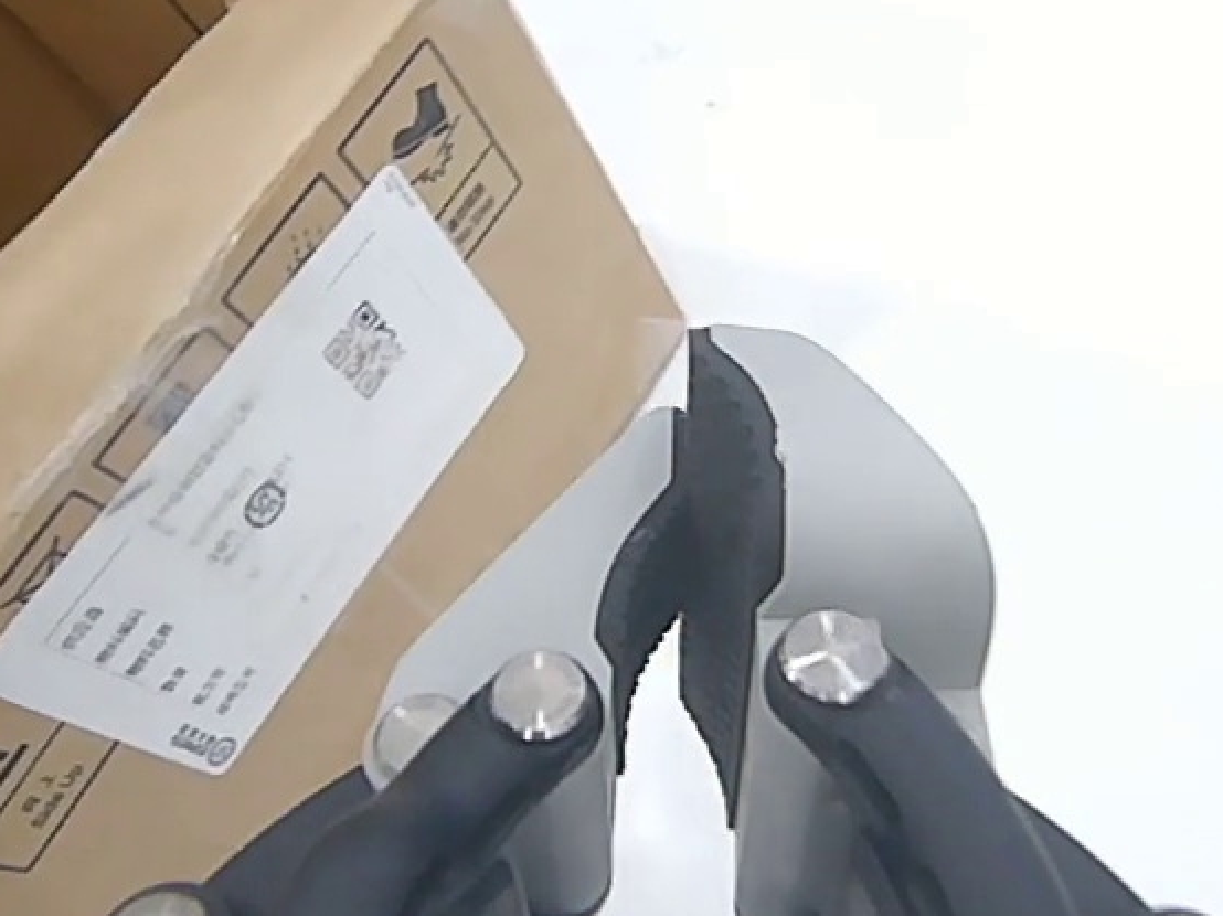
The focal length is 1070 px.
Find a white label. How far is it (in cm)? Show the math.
Location: (166, 638)
Edges: (90, 730), (468, 266)
Size in pixels = √((468 − 90)² + (730 − 266)²) = 598 px
Real size ≈ 12.6 cm
Distance = focal length × real size ÷ size in pixels = 1070 × 12.6 ÷ 598 = 22.5 cm
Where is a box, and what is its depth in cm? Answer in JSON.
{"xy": [58, 89], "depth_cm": 40.7}
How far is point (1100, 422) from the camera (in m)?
0.295
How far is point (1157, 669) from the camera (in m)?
0.261
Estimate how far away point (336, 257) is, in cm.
22.2
